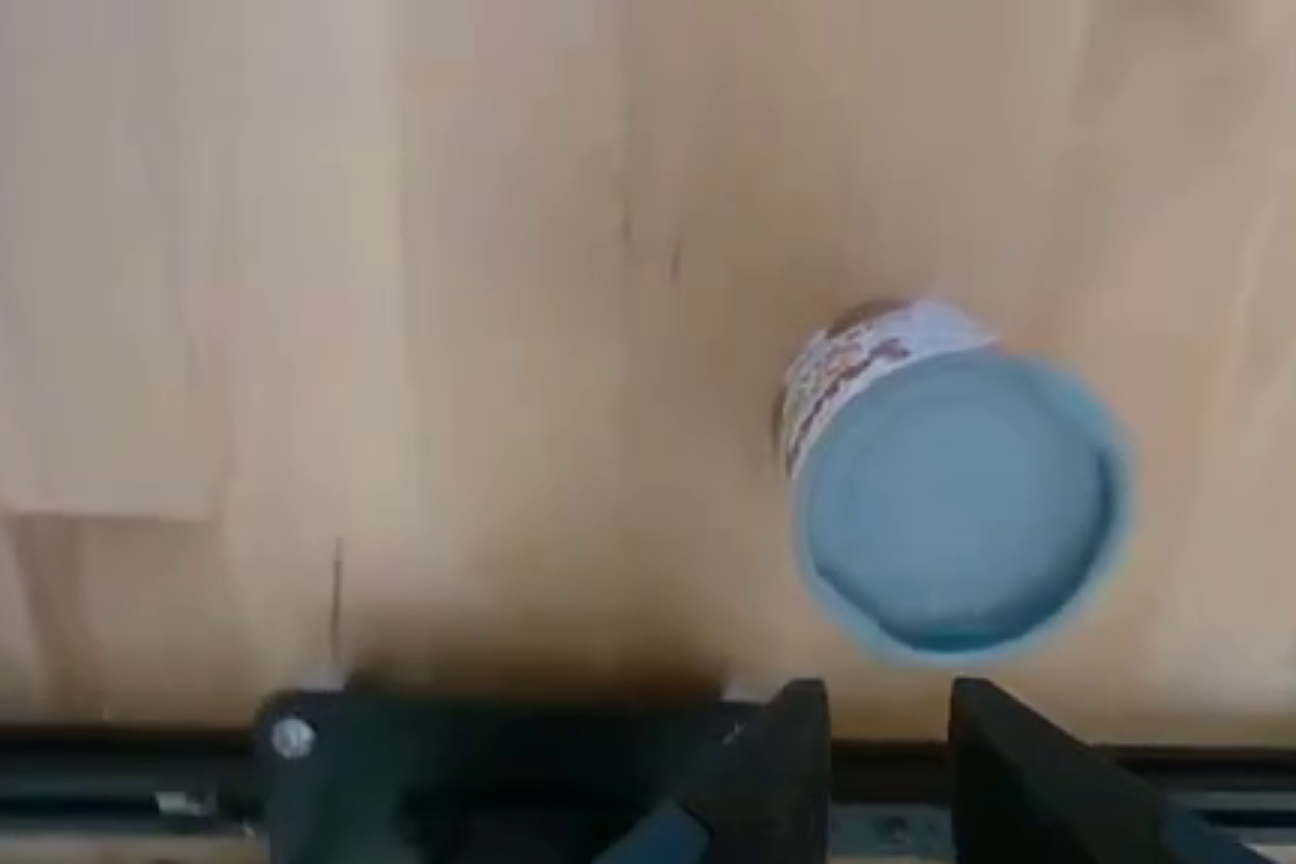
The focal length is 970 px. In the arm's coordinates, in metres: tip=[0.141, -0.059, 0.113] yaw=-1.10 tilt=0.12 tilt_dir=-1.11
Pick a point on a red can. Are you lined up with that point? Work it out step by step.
Red can: at (955, 499)
Going straight down, the gripper lands at: (797, 513)
Error right in the image ≈ 0.030 m
Error up in the image ≈ 0.002 m
Image right, in the arm's axes = (cos(yaw), sin(yaw)) = (cos(-1.10), sin(-1.10)) = (0.454, -0.891)
Image up, in the arm's axes = (-sin(yaw), cos(yaw)) = (0.891, 0.454)
Move = error right × image right + error up × image up = 0.030 × (0.454, -0.891) + 0.002 × (0.891, 0.454) = (0.015, -0.026) m
Target = tip + move = (0.141, -0.059) + (0.015, -0.026) = (0.156, -0.085) m
Length of the move = √(0.015² + (-0.026)²) = 0.030 m
Lined up (within 0.02 m)? 0.030 ≥ 0.02, so no
